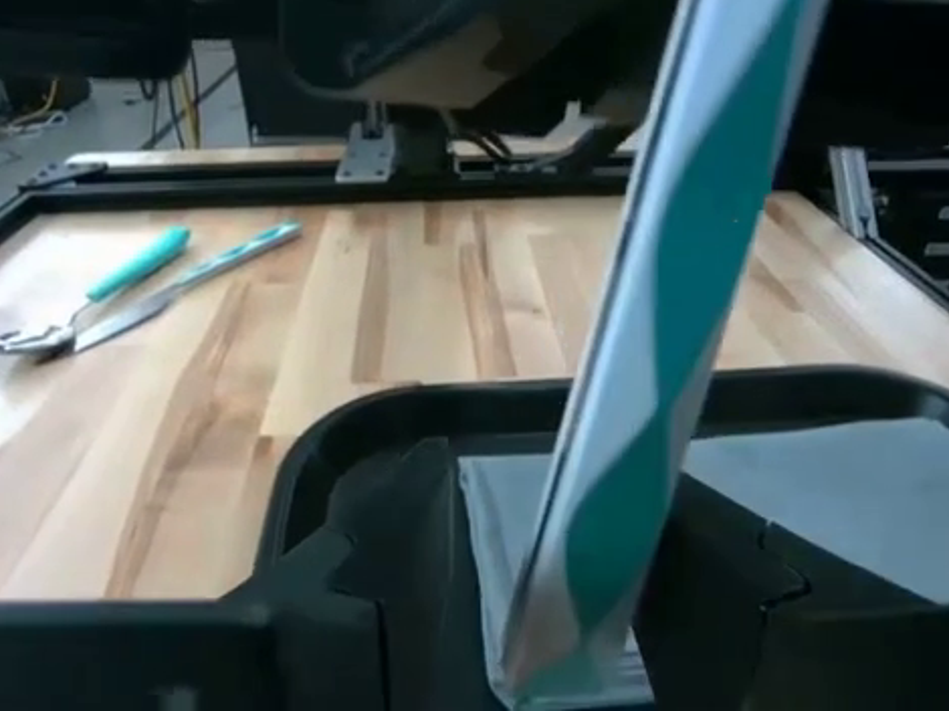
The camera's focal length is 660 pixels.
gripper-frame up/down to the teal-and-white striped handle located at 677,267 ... 4.2 centimeters up.
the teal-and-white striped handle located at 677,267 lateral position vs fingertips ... 0.9 centimeters to the right.
